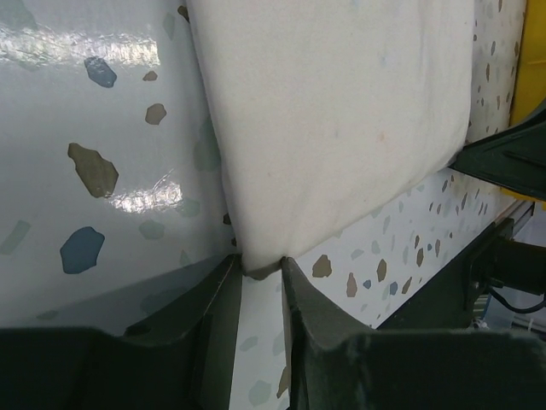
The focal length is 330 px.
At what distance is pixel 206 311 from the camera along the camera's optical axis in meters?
0.085

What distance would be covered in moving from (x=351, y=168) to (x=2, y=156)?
140 mm

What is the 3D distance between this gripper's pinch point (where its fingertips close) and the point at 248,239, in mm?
16

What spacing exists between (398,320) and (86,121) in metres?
0.282

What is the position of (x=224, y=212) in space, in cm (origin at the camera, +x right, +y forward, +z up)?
(-2.3, 14.4, -0.2)

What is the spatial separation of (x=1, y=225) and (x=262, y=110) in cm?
9.1

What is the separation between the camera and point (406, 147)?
0.207 metres

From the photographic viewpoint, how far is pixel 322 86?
0.150m

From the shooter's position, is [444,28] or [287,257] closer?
[287,257]

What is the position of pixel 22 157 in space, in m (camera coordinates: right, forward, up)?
(-0.072, 0.092, 0.014)

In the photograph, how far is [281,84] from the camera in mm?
134

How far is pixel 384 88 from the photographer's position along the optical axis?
0.182m

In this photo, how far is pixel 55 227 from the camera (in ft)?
0.330

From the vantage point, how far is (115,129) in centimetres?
10.8

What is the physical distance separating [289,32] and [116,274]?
0.113 meters

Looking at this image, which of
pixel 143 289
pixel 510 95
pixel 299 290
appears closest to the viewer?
pixel 299 290

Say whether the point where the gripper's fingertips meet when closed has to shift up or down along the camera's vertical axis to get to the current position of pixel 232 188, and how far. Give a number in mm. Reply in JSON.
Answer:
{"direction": "up", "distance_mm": 32}

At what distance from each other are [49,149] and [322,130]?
10.7cm

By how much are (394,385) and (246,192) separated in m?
0.105

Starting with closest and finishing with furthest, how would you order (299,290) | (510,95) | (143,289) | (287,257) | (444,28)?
(299,290) < (143,289) < (287,257) < (444,28) < (510,95)

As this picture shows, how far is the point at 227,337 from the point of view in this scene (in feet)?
0.386

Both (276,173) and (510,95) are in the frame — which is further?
(510,95)

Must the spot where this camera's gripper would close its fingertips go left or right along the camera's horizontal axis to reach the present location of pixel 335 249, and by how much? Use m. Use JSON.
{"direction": "right", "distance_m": 0.044}

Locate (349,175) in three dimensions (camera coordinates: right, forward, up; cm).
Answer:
(3.7, 17.2, 1.7)

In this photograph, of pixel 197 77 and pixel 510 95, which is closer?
pixel 197 77

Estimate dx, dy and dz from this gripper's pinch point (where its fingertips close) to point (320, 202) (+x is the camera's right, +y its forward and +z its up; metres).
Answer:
(0.028, 0.012, 0.027)

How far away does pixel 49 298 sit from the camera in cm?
10.3
